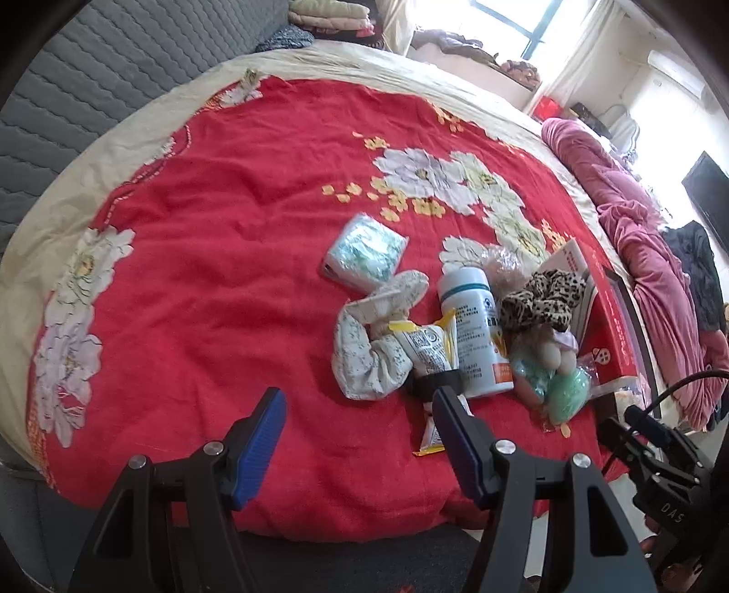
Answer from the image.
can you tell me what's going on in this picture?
a black gripper is reaching over a bed with a red floral cover, where a bunch of small items like a bottle, packets and scrunchies are lying together.

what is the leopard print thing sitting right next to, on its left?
a white bottle with a blue label

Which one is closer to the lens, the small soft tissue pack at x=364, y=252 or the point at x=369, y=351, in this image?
The point at x=369, y=351 is in front.

